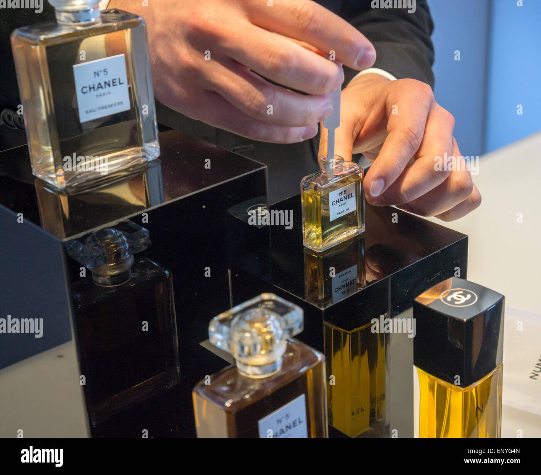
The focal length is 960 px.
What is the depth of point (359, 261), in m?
0.59
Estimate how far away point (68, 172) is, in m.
0.55
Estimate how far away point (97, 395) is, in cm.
56.8
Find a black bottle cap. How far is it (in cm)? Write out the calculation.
Pixel: (459, 331)
Edges: (455, 384), (462, 279)
Size in pixels = sqrt((462 - 455)^2 + (384 - 279)^2) = 105 px
Actual size: about 5.5 cm
Depth = focal length * actual size / size in pixels = 960 * 5.5 / 105 = 50.3 cm
